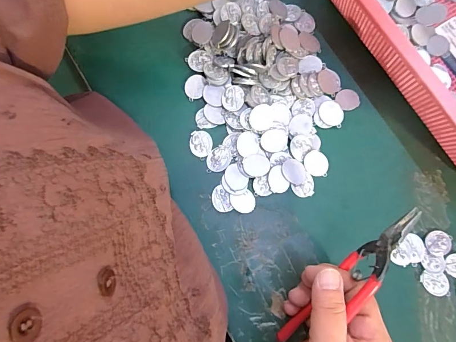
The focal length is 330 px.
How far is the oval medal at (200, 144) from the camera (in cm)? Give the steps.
Endpoints: (200, 130), (200, 159)
Actual size ≈ 2.8 cm
Apparent size = 159 − 130 = 29 px
Depth = focal length × actual size ÷ apparent size = 330 × 2.8 ÷ 29 = 31.9 cm
